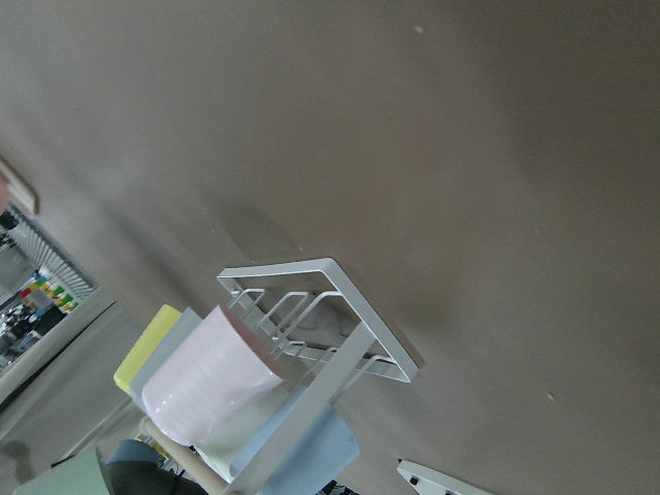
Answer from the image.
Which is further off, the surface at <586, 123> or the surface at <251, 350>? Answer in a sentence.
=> The surface at <251, 350> is further away.
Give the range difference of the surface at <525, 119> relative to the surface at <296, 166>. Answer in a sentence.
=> Depth difference is -12.4 cm.
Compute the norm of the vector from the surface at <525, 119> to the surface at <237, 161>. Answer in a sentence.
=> The distance is about 22.3 cm.
